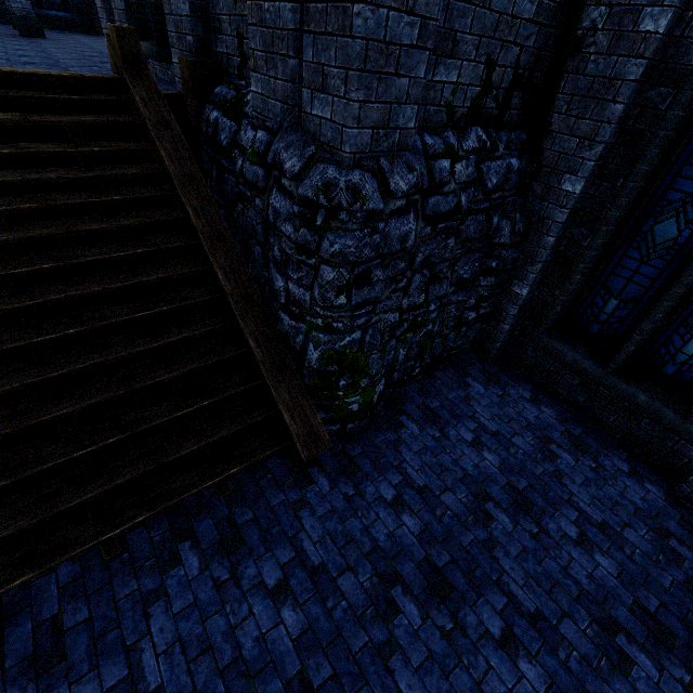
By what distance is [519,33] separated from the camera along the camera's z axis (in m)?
3.68

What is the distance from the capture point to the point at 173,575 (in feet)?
10.6

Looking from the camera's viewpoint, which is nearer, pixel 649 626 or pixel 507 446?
pixel 649 626

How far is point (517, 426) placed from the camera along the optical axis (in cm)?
507

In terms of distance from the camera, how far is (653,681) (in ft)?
9.96

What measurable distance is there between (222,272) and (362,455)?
2.84m

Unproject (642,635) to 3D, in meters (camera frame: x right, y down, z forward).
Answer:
(2.81, 2.74, 3.29)

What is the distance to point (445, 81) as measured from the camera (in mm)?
3490

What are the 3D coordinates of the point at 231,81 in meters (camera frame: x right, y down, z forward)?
(-1.56, -3.58, 4.69)

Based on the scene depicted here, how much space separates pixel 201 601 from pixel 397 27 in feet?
16.5

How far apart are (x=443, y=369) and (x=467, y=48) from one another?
413cm

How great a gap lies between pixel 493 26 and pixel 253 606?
19.7 ft

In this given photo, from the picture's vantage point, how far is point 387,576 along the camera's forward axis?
342 cm

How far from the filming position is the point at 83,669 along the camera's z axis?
2.71 metres

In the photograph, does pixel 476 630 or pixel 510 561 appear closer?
pixel 476 630

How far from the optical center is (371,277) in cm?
367

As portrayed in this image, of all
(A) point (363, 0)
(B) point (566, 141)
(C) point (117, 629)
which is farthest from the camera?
(B) point (566, 141)

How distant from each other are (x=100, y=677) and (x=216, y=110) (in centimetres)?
597

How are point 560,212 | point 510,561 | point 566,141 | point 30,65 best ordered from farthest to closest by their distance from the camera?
1. point 30,65
2. point 560,212
3. point 566,141
4. point 510,561

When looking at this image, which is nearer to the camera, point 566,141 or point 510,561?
point 510,561

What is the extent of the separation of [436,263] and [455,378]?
2.12m

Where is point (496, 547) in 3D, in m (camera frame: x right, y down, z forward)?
(1.62, 2.17, 3.75)

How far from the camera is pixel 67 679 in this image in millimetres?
2660
